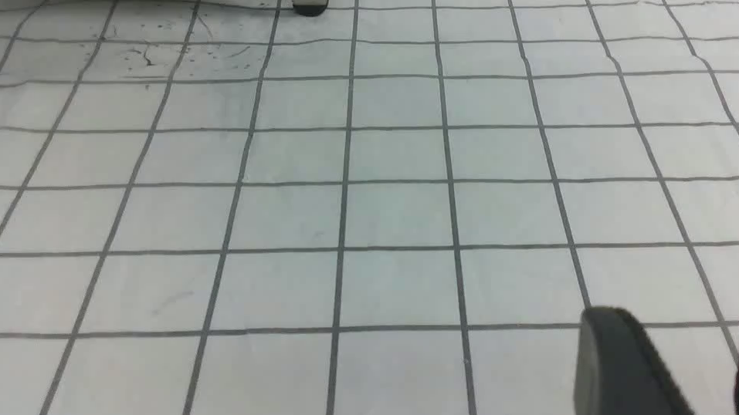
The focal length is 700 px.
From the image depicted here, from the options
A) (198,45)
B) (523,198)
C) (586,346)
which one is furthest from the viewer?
(198,45)

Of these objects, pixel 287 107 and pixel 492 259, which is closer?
pixel 492 259

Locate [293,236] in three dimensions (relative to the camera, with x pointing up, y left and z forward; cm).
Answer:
(-1.3, 3.3, 30.8)

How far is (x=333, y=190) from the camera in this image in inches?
12.94

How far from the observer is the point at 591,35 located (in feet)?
1.403

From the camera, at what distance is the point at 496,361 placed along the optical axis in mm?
262

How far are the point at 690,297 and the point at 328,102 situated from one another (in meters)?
0.203

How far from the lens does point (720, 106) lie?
0.373 m

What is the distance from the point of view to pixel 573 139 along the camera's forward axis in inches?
13.96

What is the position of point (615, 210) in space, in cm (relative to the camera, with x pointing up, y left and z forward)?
(-0.2, -11.2, 31.7)

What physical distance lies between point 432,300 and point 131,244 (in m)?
0.131

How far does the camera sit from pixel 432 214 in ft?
1.038

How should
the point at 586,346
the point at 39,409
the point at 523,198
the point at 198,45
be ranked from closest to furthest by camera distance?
1. the point at 586,346
2. the point at 39,409
3. the point at 523,198
4. the point at 198,45

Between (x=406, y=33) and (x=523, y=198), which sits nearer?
(x=523, y=198)

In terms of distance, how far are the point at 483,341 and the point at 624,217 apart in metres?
0.098

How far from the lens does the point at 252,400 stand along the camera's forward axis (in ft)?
0.828

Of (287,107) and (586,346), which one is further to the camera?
(287,107)

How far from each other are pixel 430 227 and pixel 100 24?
0.255 meters

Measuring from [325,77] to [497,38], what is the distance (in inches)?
4.39

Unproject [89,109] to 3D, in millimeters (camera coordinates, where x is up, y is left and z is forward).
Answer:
(51, 144, 367)

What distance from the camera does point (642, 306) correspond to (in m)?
0.279

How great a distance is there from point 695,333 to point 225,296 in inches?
7.32

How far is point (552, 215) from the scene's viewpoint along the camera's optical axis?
12.42 inches
